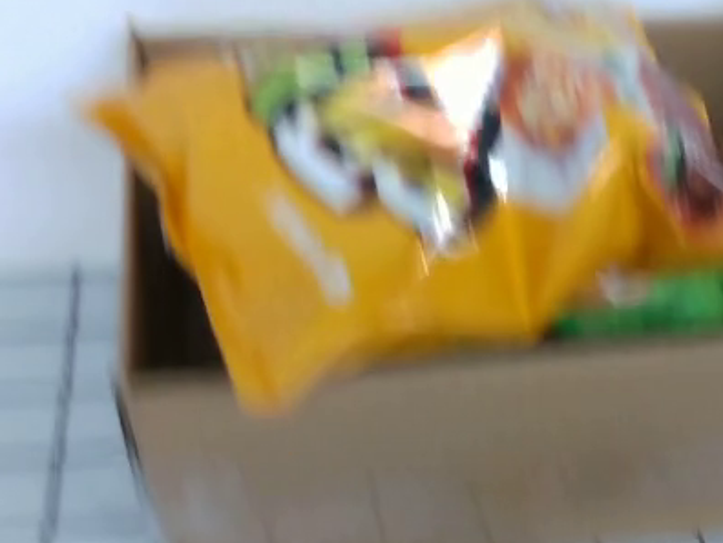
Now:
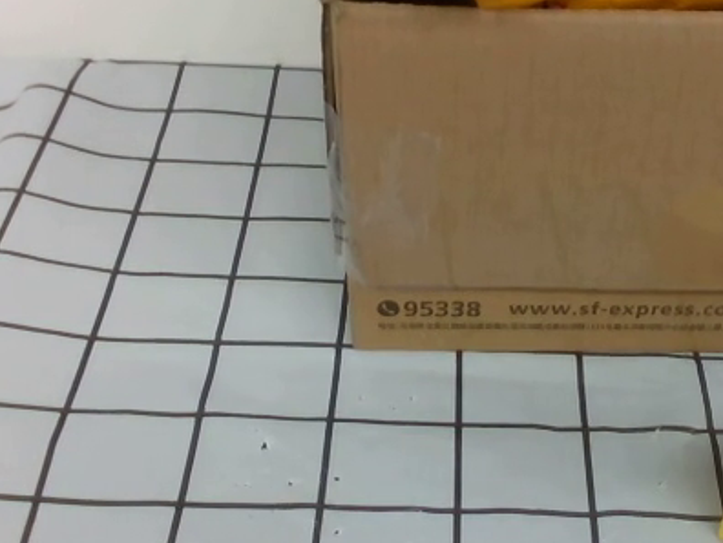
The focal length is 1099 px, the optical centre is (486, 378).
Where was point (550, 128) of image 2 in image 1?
[341, 449]
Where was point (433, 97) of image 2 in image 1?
[228, 444]
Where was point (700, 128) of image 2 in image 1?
[477, 433]
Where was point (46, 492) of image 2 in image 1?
out of view
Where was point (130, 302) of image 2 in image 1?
out of view
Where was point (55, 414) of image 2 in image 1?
out of view
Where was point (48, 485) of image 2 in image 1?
out of view
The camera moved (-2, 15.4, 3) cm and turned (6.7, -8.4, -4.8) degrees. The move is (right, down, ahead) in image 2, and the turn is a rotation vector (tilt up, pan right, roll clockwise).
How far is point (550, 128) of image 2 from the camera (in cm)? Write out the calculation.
Same point in image 1: (341, 449)
Lens distortion: small
Corrected for the turn = (341, 449) rotated by (-6.7, 8.4, 4.8) degrees = (491, 573)
Parallax in y = 573 - 128 = 445 px
Pixels from centre = 573 - 378 = 195 px
Depth = (focal length × move down - pixels from centre × move ahead) / parallax = (1099 × 15.4 - 195 × 3) / 445 = (16924.6 - 585) / 445 = 16339.6 / 445 = 36.7 cm
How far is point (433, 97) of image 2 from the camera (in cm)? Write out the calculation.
Same point in image 1: (228, 444)
Lens distortion: small
Corrected for the turn = (228, 444) rotated by (-6.7, 8.4, 4.8) degrees = (381, 556)
Parallax in y = 556 - 97 = 459 px
Pixels from centre = 556 - 378 = 178 px
Depth = (focal length × move down - pixels from centre × move ahead) / parallax = (1099 × 15.4 - 178 × 3) / 459 = (16924.6 - 534) / 459 = 16390.6 / 459 = 35.7 cm
